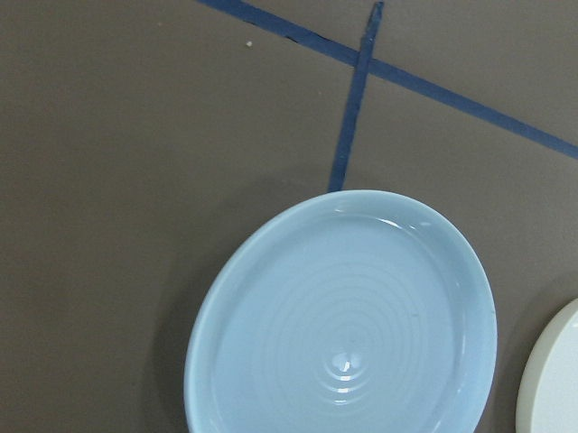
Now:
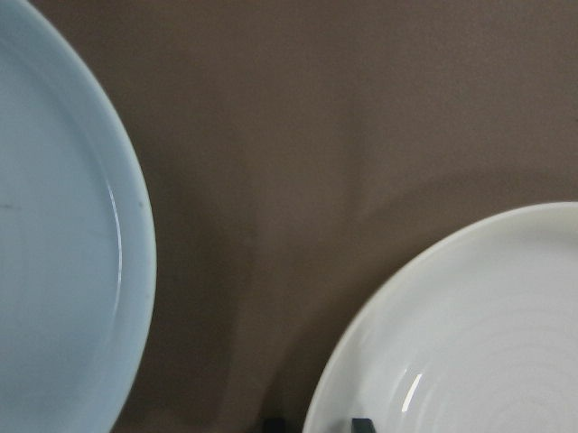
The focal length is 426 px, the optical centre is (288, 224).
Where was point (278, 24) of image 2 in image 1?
[489, 201]
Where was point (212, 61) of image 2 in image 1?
[465, 222]
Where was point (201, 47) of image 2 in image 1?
[461, 215]
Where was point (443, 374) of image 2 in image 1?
[560, 362]
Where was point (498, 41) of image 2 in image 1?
[568, 200]
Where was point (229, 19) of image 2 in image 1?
[471, 201]
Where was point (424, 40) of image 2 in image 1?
[542, 203]
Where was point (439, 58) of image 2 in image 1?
[547, 211]
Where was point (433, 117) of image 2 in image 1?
[546, 239]
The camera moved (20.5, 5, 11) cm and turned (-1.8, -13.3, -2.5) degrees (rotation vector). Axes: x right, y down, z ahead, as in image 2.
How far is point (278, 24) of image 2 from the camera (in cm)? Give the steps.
Same point in image 1: (489, 201)
Lens distortion: small
With the camera's turn undone = (489, 201) rotated by (1.8, 13.3, 2.5) degrees = (630, 195)
Parallax in x = 630 - 278 = 352 px
Pixels from centre = 630 - 288 = 342 px
Depth = (focal length * move right - pixels from centre * move ahead) / parallax = (426 * 20.5 - 342 * 11) / 352 = (8733 - 3762) / 352 = 4971 / 352 = 14.1 cm
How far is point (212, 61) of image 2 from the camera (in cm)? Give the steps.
Same point in image 1: (465, 222)
Lens distortion: small
With the camera's turn undone = (465, 222) rotated by (1.8, 13.3, 2.5) degrees = (596, 219)
Parallax in x = 596 - 212 = 384 px
Pixels from centre = 596 - 288 = 308 px
Depth = (focal length * move right - pixels from centre * move ahead) / parallax = (426 * 20.5 - 308 * 11) / 384 = (8733 - 3388) / 384 = 5345 / 384 = 13.9 cm
